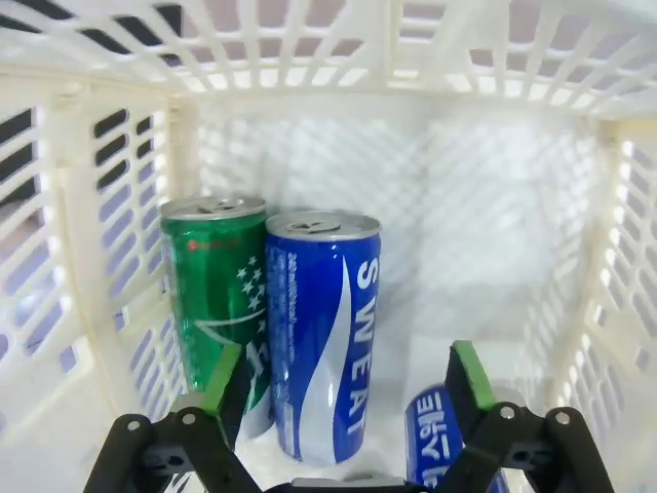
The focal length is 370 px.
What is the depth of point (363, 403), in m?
0.169
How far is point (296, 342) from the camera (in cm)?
15.1
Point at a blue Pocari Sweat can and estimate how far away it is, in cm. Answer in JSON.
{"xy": [322, 252], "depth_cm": 13.7}
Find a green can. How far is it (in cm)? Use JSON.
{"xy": [213, 233], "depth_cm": 14.2}
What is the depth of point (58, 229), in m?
0.107
